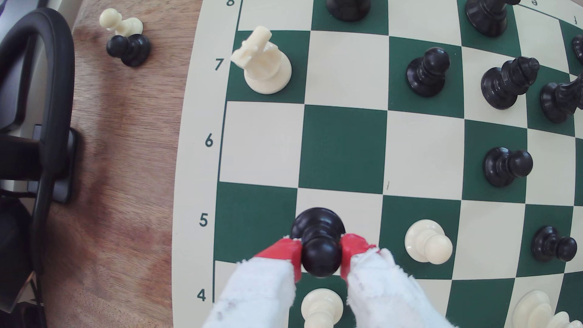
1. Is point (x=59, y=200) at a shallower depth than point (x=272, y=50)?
no
